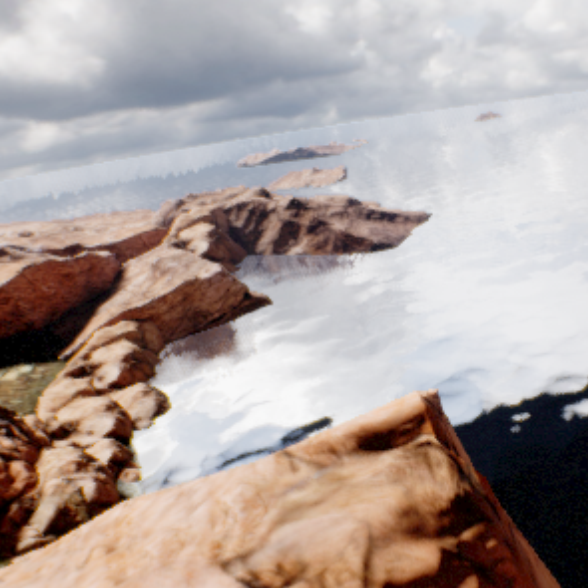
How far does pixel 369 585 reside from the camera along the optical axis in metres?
12.8

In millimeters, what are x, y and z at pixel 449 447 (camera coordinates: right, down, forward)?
(4608, 4563, 18055)

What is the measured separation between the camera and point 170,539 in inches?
574

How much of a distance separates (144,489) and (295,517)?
141ft

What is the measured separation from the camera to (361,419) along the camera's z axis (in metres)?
17.8

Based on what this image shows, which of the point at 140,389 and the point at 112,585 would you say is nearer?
the point at 112,585

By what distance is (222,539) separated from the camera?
1430 centimetres

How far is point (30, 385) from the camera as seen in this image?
7578 cm

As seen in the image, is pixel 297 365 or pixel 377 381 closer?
pixel 377 381

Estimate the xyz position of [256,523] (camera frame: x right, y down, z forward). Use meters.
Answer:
(-0.75, 5.23, 14.62)

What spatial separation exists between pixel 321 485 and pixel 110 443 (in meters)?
46.8

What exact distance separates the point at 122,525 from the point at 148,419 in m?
51.6

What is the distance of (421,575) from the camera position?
13.2m

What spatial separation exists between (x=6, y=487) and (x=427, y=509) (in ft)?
140

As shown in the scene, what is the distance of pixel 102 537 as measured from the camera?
51.9ft

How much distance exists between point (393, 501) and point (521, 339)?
183 ft

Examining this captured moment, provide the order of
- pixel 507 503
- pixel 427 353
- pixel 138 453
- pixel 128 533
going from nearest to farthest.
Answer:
pixel 128 533 → pixel 507 503 → pixel 138 453 → pixel 427 353

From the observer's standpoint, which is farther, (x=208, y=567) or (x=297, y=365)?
(x=297, y=365)

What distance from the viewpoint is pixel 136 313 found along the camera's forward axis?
84.1m

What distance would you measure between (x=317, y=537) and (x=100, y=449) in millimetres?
48106

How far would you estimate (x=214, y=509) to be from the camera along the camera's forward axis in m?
15.1

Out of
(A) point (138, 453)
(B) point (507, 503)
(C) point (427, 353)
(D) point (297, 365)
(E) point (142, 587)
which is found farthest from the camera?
(D) point (297, 365)

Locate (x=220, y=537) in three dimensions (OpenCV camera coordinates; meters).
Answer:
(-1.51, 5.40, 14.37)
